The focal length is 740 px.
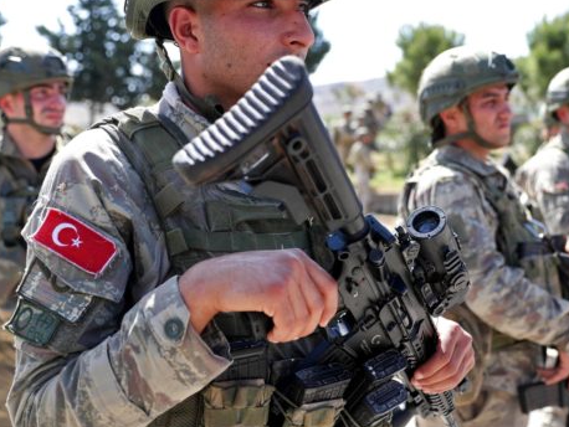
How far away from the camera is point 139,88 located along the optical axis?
36.9 meters

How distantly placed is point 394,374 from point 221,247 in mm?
452

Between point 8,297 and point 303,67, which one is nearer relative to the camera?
point 303,67

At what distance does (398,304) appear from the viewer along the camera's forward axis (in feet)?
5.17

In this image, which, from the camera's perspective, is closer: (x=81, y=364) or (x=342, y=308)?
(x=81, y=364)

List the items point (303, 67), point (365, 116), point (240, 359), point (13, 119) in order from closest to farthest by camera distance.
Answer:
point (303, 67) < point (240, 359) < point (13, 119) < point (365, 116)

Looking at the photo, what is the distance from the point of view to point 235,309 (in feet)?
3.97

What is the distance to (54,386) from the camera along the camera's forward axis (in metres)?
1.28

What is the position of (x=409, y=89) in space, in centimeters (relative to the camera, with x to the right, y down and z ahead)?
(684, -678, 4094)

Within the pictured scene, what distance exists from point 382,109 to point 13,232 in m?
28.7

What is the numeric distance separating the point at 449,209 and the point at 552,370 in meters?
0.86

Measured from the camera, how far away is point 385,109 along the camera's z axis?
31.9 metres

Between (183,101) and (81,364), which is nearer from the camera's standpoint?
(81,364)

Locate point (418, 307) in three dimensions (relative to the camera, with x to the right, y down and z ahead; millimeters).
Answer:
(290, 204, 1624)

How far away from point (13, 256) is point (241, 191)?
200cm

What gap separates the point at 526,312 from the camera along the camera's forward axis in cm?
293

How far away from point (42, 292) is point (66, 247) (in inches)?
3.6

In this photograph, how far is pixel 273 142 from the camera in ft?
4.07

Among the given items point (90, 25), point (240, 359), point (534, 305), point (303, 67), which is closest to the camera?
point (303, 67)

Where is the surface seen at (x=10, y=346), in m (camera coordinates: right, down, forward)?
(-1.23, 0.60, 3.30)

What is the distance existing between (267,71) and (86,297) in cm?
52

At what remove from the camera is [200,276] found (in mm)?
1224

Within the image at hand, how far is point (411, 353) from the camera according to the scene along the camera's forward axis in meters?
1.63
